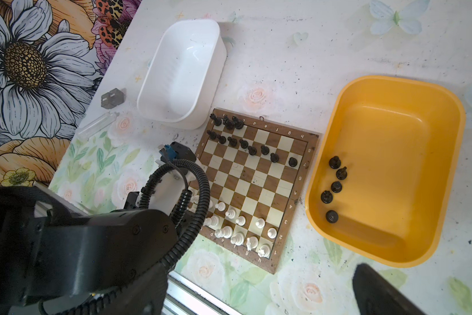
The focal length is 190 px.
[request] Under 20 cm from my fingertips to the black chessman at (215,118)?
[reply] no
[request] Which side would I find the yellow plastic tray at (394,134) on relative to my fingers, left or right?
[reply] right
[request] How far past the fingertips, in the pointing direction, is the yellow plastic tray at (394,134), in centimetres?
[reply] 25.0 cm
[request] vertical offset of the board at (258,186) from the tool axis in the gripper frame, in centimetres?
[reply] down by 10.9 cm
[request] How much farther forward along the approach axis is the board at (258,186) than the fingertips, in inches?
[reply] 9.5 in
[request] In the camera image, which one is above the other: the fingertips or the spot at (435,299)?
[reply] the fingertips
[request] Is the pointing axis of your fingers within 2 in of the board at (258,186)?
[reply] no
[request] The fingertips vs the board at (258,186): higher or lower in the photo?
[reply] lower
